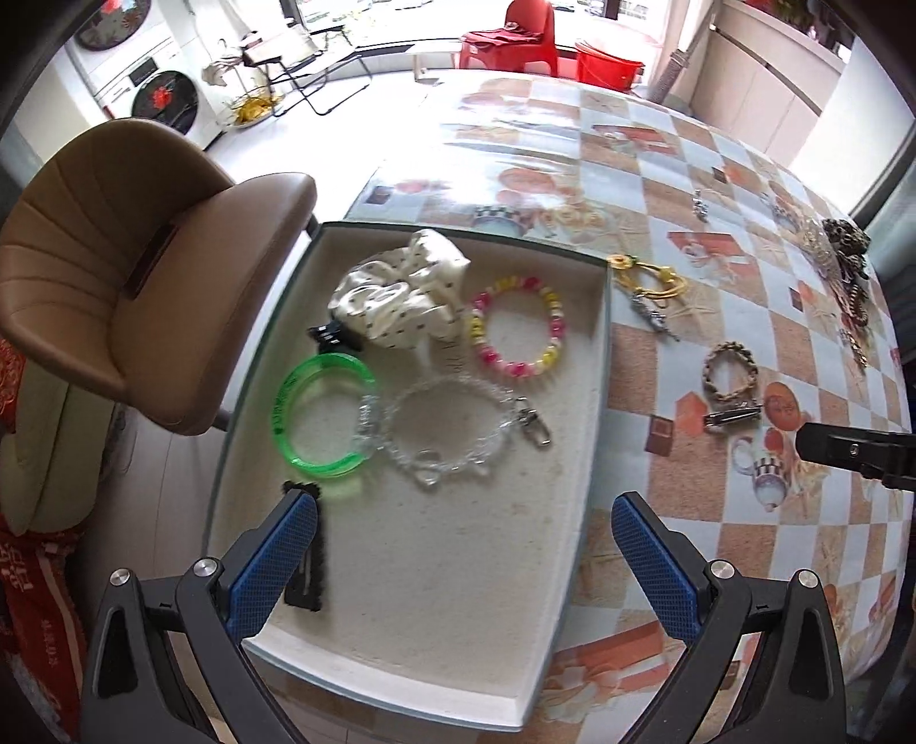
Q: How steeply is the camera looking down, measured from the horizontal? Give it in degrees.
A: 69 deg.
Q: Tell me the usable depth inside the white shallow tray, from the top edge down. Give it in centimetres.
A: 2.5cm.
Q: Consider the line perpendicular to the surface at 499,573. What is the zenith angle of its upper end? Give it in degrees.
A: 2 deg.
